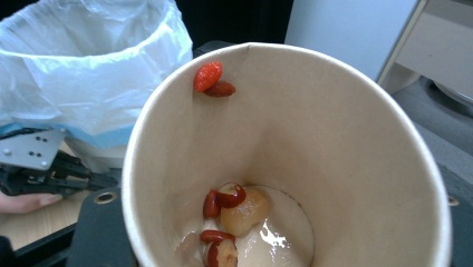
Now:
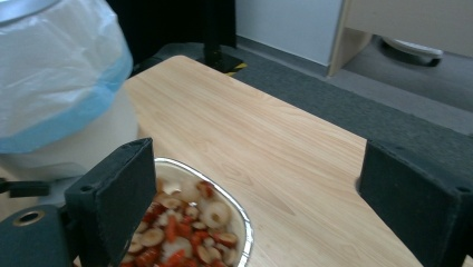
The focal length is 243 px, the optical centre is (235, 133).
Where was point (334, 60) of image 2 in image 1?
hidden
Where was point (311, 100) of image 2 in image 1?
hidden
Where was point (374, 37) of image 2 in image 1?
[422, 77]
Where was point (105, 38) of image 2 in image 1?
[180, 65]
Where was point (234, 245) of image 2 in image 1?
out of view
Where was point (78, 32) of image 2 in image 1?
[162, 60]
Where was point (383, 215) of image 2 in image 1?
on the gripper
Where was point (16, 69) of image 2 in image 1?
[113, 89]
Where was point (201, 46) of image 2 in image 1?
hidden
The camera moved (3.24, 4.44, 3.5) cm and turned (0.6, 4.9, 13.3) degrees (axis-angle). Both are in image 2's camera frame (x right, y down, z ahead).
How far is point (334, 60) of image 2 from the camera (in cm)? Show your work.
Match in image 1: hidden, so can't triangulate
Depth: about 147.3 cm
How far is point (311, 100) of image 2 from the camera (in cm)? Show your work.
Match in image 1: hidden, so can't triangulate
Depth: about 140.2 cm
